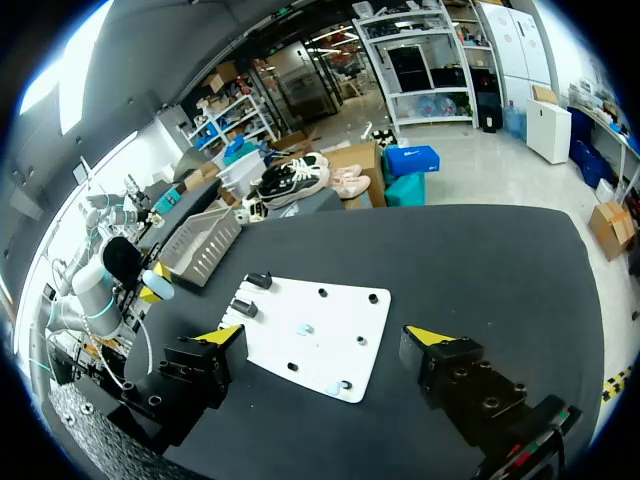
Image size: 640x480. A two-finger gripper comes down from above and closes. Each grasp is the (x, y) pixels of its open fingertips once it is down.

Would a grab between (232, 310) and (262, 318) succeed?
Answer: Yes

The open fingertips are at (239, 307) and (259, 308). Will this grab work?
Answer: No

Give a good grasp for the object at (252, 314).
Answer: [[241, 326], [248, 295]]

